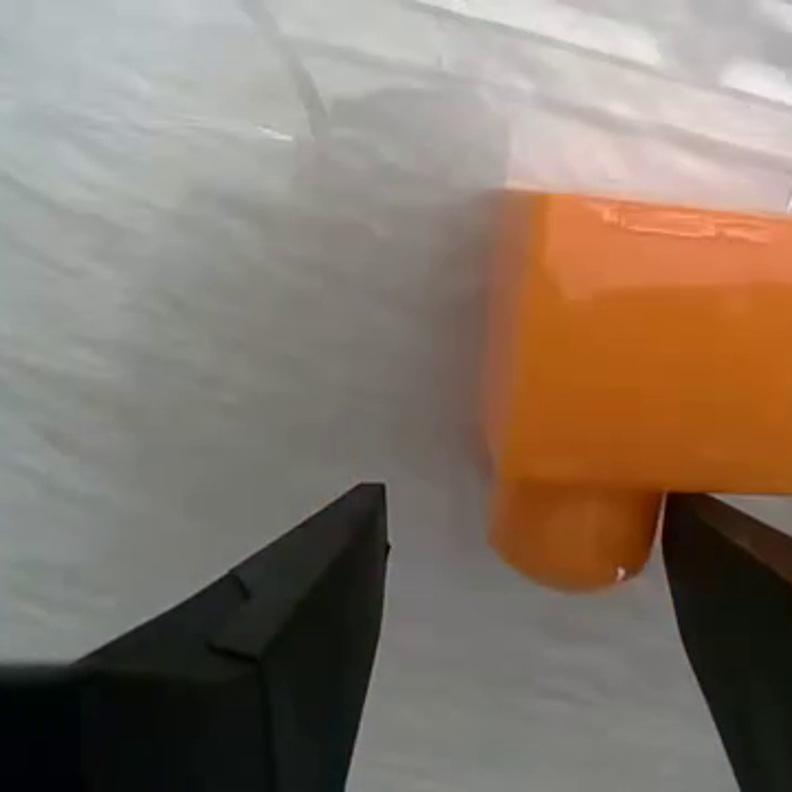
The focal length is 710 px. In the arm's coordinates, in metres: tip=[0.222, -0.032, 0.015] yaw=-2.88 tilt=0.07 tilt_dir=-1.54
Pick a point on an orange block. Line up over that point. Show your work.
Orange block: pixel (740, 353)
Going straight down, the gripper lands at: (534, 517)
Gap right in the picture ≈ 0.025 m
Gap up in the picture ≈ 0.027 m
Picture right, in the arm's axes = (cos(yaw), sin(yaw)) = (cos(-2.88), sin(-2.88)) = (-0.966, -0.259)
Picture up, in the arm's axes = (-sin(yaw), cos(yaw)) = (0.259, -0.966)
Move = gap right * picture right + gap up * picture up = 0.025 * (-0.966, -0.259) + 0.027 * (0.259, -0.966) = (-0.017, -0.033) m
Target = tip + move = (0.222, -0.032) + (-0.017, -0.033) = (0.205, -0.065) m
Length of the move = sqrt((-0.017)^2 + (-0.033)^2) = 0.037 m
Lined up already (within 0.02 m)? 0.037 >= 0.02, so no
